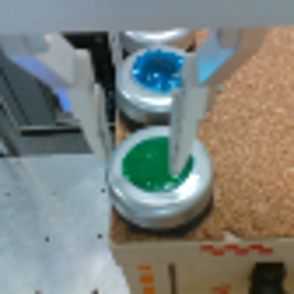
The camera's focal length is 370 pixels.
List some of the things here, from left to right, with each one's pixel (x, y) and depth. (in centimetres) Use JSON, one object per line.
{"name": "round silver tin", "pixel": [134, 99], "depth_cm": 26.1}
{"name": "round silver tin", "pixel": [145, 208], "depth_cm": 21.8}
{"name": "round silver tin", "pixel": [162, 36], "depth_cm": 29.8}

